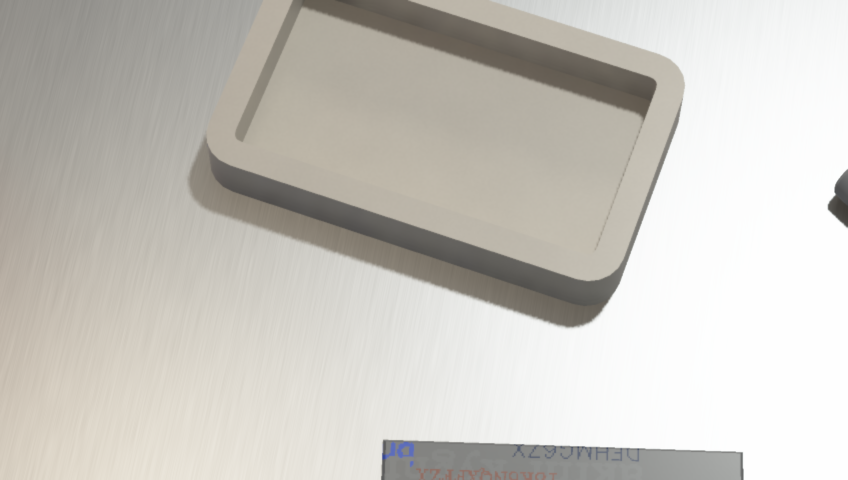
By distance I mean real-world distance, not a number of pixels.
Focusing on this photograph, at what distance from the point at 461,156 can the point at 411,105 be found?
1.9 centimetres

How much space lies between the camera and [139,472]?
69.0 cm

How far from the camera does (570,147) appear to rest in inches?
28.53

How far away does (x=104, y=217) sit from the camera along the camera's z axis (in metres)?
0.719

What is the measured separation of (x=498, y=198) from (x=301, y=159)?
51 millimetres

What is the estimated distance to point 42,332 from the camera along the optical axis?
2.316ft

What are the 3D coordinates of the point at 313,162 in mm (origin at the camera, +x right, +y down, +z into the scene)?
(-28, -19, 723)

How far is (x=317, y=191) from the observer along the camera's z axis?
70.6cm

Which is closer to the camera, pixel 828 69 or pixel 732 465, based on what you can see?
pixel 732 465

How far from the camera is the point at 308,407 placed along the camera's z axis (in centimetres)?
69.8

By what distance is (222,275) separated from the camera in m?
0.713

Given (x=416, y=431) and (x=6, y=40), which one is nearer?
(x=416, y=431)

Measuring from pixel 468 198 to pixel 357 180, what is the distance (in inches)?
1.18

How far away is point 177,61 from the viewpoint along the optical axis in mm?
738

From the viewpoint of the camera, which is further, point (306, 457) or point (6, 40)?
point (6, 40)

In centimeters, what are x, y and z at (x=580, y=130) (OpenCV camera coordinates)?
(4.0, -2.8, 72.7)

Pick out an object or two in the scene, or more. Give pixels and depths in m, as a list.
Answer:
- tray [453,134]: 0.726 m

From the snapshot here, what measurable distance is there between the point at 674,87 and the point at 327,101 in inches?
3.46
